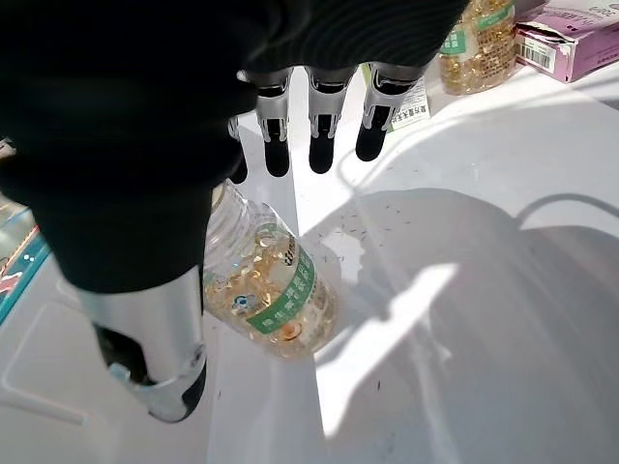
> Answer this for the image: point (83, 97) closer to the camera than point (273, 99)?
Yes.
> Can you tell how far point (114, 105) is from the camera? Answer in centimetres.
4.5 cm.
> what depth is point (28, 80) at
Answer in centimetres.
4.0 cm.
> Could you estimate how far point (112, 96) is from the camera? Answer in centimetres.
4.4 cm.
